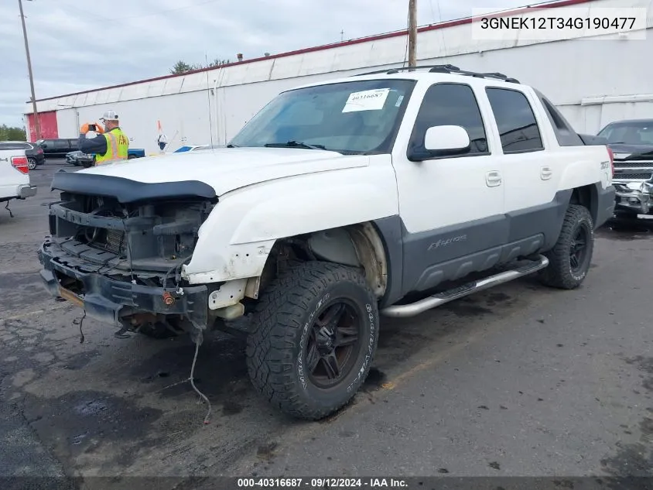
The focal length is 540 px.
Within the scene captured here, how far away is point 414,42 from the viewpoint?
49.4 feet

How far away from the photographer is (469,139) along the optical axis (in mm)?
3717

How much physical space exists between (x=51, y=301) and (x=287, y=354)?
3630 mm

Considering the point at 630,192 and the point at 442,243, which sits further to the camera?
the point at 630,192

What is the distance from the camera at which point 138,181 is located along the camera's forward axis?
2763 mm

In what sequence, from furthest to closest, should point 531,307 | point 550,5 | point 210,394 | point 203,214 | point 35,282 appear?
point 550,5, point 35,282, point 531,307, point 210,394, point 203,214

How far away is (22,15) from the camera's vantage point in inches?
1614

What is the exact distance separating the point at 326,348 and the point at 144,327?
4.67 feet

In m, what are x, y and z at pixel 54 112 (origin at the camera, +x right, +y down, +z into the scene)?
(-21.27, -10.35, 42.11)

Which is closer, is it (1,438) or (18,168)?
(1,438)

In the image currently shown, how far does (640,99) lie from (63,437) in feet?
53.8

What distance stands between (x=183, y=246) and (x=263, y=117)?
81.2 inches

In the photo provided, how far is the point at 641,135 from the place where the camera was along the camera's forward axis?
9.96 meters

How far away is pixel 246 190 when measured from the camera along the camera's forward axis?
2689 millimetres

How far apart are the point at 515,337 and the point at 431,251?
1264mm

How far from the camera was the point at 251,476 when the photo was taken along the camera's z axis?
2562mm

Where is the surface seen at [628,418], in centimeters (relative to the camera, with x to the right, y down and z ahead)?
(172, 99, 307)

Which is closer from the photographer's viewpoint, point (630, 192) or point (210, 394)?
point (210, 394)

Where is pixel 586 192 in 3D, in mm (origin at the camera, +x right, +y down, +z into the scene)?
(2790, -565, 5791)

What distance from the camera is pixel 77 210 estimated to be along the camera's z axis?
10.9ft

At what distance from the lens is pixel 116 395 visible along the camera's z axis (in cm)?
341

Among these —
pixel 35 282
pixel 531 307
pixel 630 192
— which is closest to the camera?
pixel 531 307

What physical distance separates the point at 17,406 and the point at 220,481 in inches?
61.8
